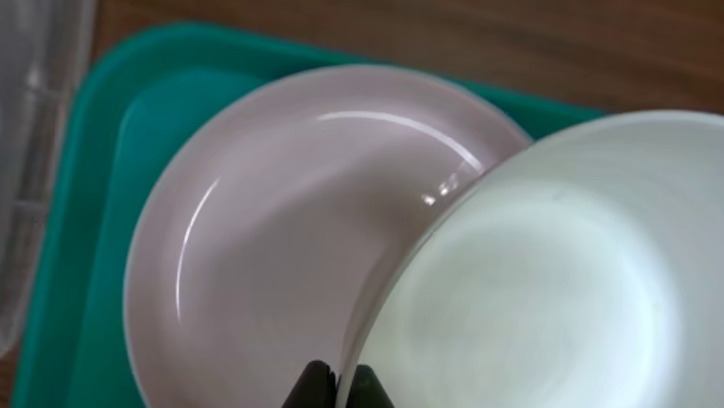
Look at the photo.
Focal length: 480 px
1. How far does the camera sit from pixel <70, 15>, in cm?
19.6 centimeters
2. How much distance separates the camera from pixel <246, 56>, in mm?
199 millimeters
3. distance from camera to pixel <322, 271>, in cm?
20.7 centimeters
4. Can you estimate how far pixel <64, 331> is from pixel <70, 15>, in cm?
13.2 centimeters
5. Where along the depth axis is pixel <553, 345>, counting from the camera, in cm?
12.5 centimeters
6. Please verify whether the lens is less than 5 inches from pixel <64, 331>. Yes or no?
no
